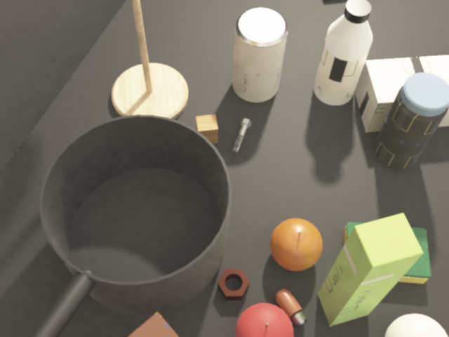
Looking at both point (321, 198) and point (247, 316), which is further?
point (321, 198)

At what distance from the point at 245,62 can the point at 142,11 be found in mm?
245

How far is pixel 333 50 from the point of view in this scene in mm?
700

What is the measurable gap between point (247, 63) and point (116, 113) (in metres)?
0.197

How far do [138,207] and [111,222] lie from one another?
38mm

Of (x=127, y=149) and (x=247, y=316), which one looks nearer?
(x=247, y=316)

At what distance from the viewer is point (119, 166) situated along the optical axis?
70.2 centimetres

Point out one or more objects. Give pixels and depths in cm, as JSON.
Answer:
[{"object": "bottle", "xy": [344, 54], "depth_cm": 69.4}, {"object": "bolt", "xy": [244, 126], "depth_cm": 75.0}]

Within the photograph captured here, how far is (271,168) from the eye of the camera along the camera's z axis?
2.395ft

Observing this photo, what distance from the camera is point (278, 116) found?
77.2cm

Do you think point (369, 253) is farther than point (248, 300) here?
No

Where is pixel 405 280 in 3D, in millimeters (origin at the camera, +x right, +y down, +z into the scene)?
(212, 131, 649)

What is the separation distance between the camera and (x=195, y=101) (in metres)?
0.783

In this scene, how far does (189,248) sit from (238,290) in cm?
8.1

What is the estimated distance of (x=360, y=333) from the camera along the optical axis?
624 mm

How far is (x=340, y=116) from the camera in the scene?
2.543 feet

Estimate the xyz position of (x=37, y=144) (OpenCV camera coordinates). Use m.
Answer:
(-0.251, -0.032, 0.741)

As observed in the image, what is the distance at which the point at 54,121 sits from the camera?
0.761 metres
